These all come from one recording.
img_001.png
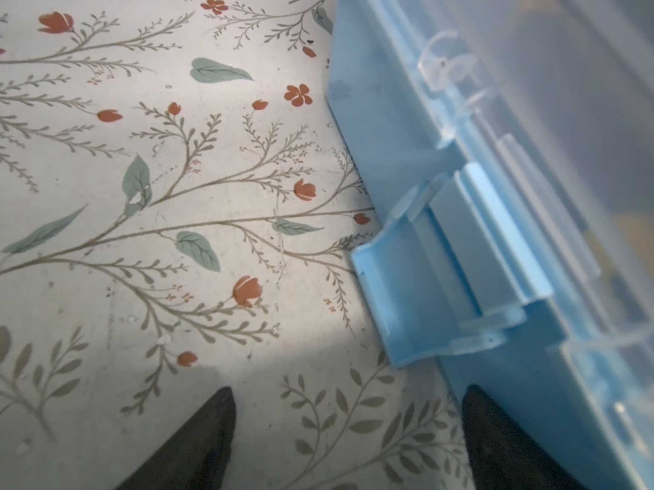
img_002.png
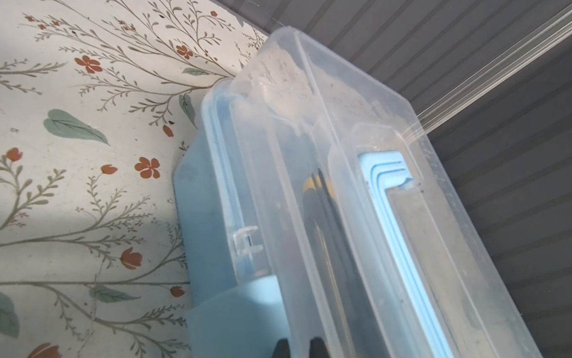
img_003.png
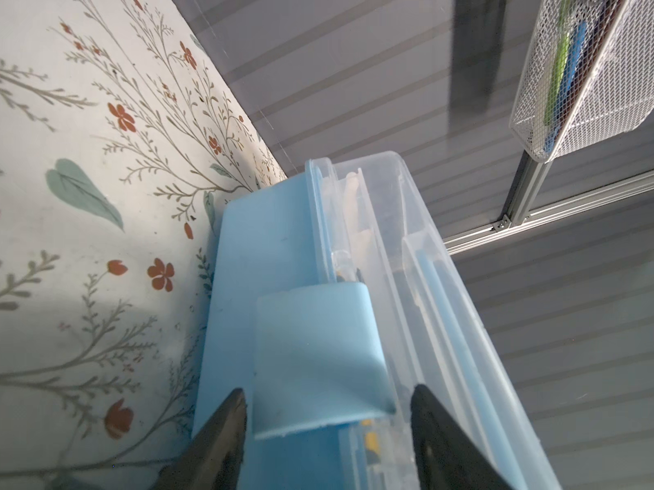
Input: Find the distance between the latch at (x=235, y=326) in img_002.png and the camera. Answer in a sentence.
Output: The camera sees the latch at (x=235, y=326) in img_002.png at a depth of 101 millimeters.
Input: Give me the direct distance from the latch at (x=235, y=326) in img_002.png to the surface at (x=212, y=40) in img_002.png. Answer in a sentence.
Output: The vector from the latch at (x=235, y=326) in img_002.png to the surface at (x=212, y=40) in img_002.png has a length of 294 millimeters.
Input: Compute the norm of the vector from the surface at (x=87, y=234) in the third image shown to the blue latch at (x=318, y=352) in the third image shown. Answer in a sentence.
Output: The blue latch at (x=318, y=352) in the third image shown lies at a distance from the surface at (x=87, y=234) in the third image shown of about 102 millimeters.
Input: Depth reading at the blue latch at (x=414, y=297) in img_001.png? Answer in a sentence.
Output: Measured from the camera, the blue latch at (x=414, y=297) in img_001.png is 97 millimeters away.
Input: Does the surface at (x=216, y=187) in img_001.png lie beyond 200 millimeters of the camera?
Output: nope
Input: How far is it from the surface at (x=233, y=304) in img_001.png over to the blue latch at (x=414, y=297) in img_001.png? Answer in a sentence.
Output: A straight line from the surface at (x=233, y=304) in img_001.png to the blue latch at (x=414, y=297) in img_001.png would be 72 millimeters long.
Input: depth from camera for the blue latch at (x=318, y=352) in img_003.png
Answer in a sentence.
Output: The range from the camera to the blue latch at (x=318, y=352) in img_003.png is 100 millimeters.
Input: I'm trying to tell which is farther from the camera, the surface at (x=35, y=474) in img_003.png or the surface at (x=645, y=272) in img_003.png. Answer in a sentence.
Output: Between the surface at (x=35, y=474) in img_003.png and the surface at (x=645, y=272) in img_003.png, the one lying at greater depth is the surface at (x=645, y=272) in img_003.png.
